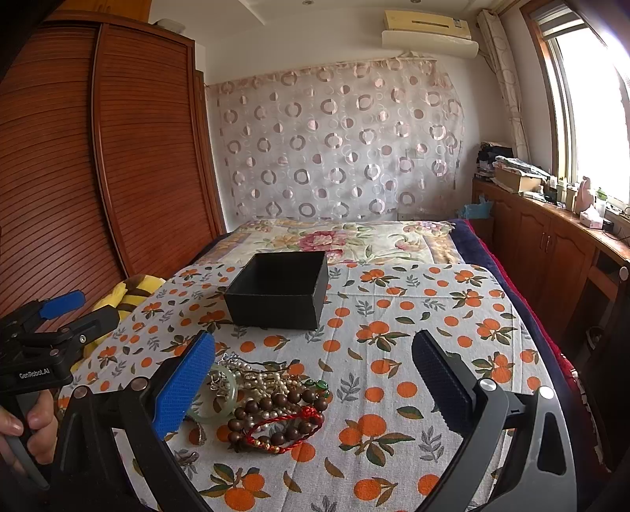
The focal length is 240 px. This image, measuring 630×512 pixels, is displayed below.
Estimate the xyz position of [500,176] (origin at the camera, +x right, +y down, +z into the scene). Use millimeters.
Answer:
(1437, -684, 1361)

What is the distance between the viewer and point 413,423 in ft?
0.578

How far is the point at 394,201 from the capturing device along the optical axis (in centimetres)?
208.7

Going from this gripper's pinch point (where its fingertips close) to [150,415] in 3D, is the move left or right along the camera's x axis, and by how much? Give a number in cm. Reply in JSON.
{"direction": "left", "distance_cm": 5.3}

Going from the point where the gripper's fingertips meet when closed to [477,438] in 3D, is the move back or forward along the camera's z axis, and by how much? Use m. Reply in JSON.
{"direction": "back", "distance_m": 0.090}

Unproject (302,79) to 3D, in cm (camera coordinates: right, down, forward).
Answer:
(-10.2, -166.2, 170.3)

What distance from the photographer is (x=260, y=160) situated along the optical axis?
83.77 inches

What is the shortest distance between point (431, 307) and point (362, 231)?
1.071 meters

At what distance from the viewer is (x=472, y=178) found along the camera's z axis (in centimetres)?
179.4

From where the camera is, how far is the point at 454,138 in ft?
5.469

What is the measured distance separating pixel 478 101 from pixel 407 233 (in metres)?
1.652

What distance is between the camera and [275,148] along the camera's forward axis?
205.3cm

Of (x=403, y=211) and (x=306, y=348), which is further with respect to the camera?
(x=403, y=211)

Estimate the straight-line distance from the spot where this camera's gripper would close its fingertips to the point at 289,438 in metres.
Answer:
0.130

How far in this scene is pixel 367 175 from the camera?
2.029 meters

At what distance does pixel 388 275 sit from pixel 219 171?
2.350m

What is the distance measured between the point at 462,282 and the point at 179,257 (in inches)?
49.22

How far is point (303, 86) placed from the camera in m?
1.730

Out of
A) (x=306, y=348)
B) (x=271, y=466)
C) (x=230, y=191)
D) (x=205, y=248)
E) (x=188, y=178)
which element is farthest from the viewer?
(x=230, y=191)

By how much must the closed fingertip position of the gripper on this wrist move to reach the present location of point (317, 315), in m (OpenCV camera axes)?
(0.004, 0.028, 0.184)

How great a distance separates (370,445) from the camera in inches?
6.54

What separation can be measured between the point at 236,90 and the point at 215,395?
2.517 meters

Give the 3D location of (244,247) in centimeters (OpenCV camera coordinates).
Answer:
(-36.9, -9.6, 125.0)

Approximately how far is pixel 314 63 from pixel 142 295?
2230mm

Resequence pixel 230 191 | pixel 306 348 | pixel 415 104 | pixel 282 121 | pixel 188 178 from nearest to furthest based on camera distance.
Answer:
pixel 306 348
pixel 188 178
pixel 415 104
pixel 282 121
pixel 230 191

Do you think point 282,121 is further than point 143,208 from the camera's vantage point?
Yes

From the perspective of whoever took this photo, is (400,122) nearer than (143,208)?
No
